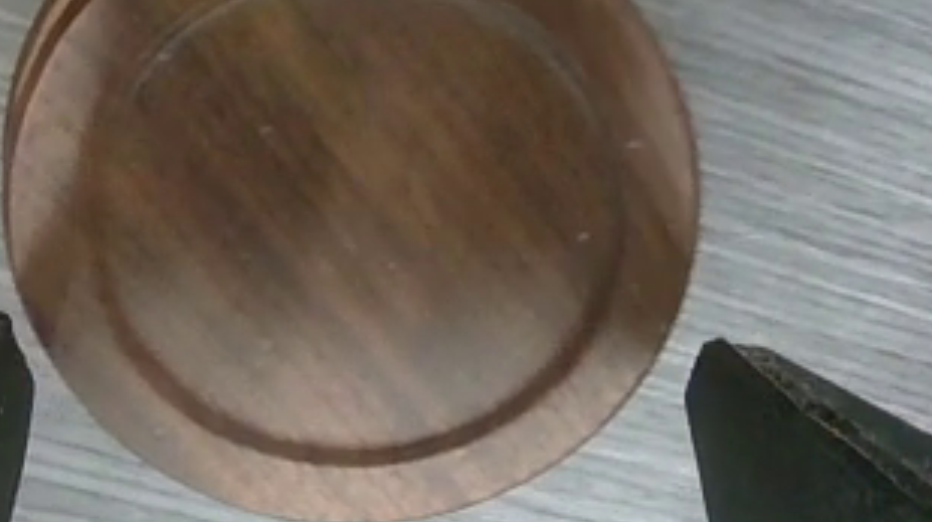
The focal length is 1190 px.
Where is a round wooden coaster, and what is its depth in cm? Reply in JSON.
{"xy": [351, 194], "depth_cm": 15.2}
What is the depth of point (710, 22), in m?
0.16
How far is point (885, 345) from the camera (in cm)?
17.6
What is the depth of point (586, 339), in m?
0.16
